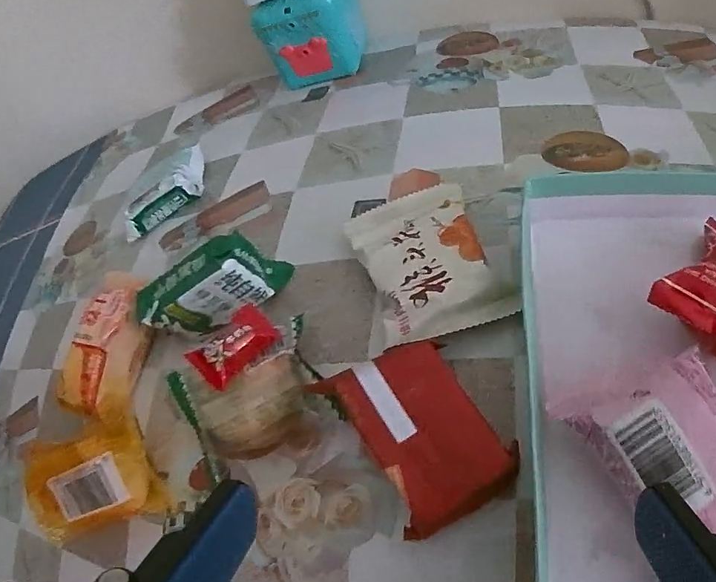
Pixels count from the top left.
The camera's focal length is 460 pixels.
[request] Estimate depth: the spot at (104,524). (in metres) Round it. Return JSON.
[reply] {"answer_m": 0.21}
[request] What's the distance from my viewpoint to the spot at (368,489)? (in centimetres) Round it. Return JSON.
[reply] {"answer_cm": 18}
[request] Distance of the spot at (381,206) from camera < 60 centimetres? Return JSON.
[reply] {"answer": true}
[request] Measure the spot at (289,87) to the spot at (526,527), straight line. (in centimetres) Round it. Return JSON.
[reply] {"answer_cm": 39}
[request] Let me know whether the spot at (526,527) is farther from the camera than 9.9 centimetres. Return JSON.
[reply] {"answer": true}
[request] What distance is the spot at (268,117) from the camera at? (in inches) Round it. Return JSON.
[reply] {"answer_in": 15}
